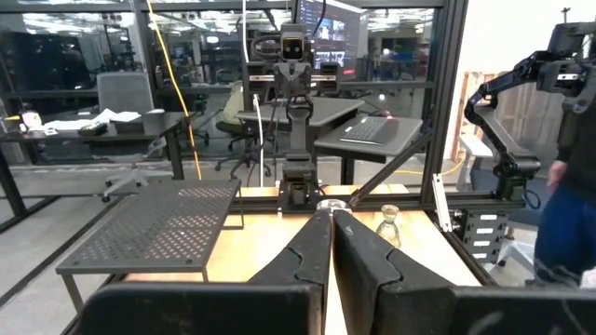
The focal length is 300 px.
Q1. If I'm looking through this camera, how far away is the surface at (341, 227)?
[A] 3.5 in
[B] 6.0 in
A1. A

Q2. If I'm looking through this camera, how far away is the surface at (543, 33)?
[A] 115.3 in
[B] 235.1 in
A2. A

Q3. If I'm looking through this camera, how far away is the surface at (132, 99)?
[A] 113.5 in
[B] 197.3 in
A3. A

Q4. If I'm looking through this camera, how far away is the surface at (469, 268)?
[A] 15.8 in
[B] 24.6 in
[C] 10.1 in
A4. B

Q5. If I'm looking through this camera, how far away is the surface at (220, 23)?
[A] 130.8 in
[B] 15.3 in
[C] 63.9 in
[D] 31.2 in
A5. A

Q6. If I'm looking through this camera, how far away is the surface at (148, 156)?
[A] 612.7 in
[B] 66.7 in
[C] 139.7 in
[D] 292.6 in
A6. C

